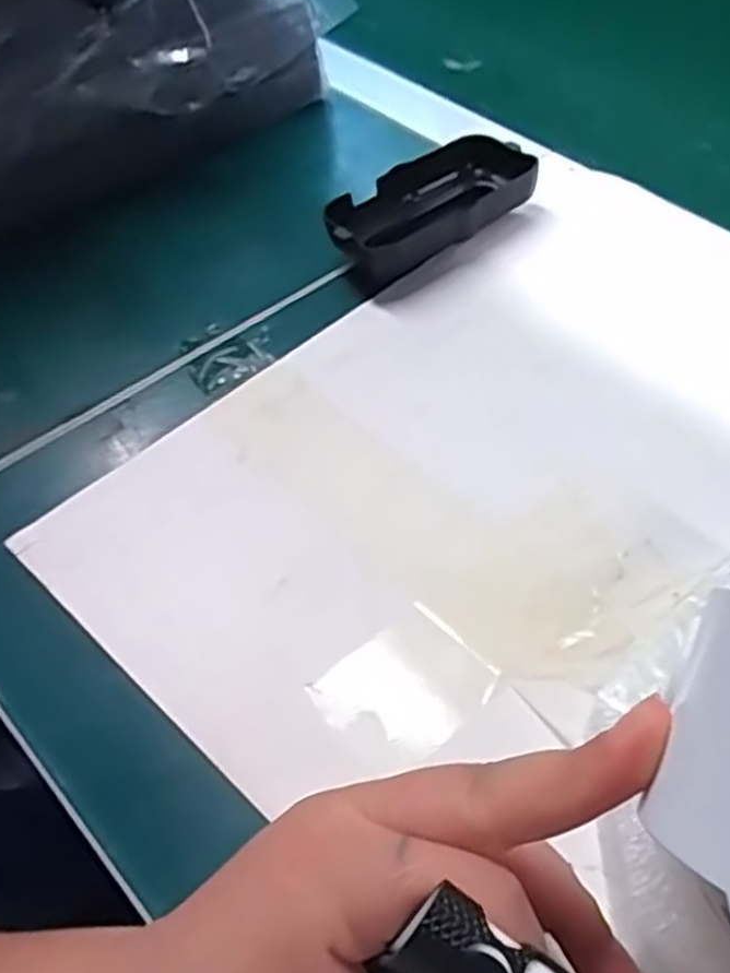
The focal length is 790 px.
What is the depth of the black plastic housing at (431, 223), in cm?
39.9
